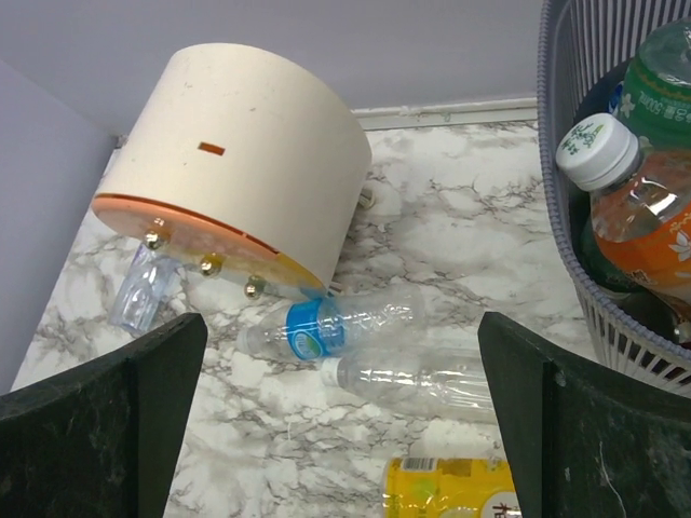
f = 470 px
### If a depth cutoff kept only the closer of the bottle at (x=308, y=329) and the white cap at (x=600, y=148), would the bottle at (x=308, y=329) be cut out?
yes

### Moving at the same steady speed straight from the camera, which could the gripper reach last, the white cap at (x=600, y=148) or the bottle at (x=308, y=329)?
the bottle

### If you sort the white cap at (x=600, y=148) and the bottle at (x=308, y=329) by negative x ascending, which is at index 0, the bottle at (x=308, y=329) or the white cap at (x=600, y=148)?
the white cap

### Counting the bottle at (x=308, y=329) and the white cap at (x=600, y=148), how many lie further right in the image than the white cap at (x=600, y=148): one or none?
none

